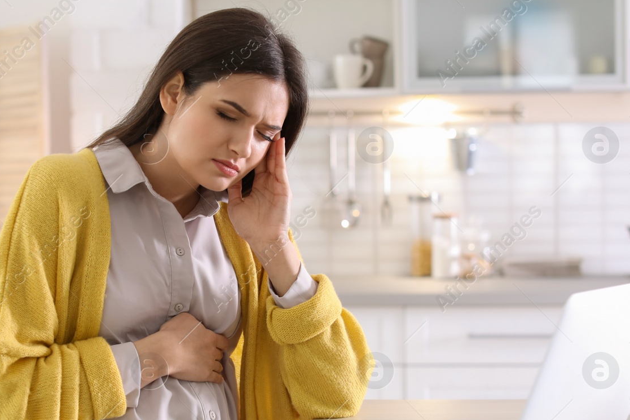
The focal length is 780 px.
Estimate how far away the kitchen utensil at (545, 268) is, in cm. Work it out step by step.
Opposite edges: (499, 268), (580, 266)
Physical span ~ 30.3 cm
Apparent span = sqrt((580 - 499)**2 + (268 - 266)**2) = 81 px
Depth = focal length * physical span / apparent span = 780 * 30.3 / 81 = 291.8 cm
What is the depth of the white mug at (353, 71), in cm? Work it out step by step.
Opposite edges: (332, 69), (373, 69)
Physical span ~ 14.3 cm
Apparent span = 373 - 332 = 41 px
Depth = focal length * physical span / apparent span = 780 * 14.3 / 41 = 272.0 cm
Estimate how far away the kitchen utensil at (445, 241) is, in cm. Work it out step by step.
Opposite edges: (445, 213), (445, 277)
Physical span ~ 23.7 cm
Apparent span = 277 - 213 = 64 px
Depth = focal length * physical span / apparent span = 780 * 23.7 / 64 = 288.8 cm
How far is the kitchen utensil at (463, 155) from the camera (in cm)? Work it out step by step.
Opposite edges: (462, 133), (465, 172)
Physical span ~ 14.8 cm
Apparent span = sqrt((465 - 462)**2 + (172 - 133)**2) = 39 px
Depth = focal length * physical span / apparent span = 780 * 14.8 / 39 = 296.0 cm
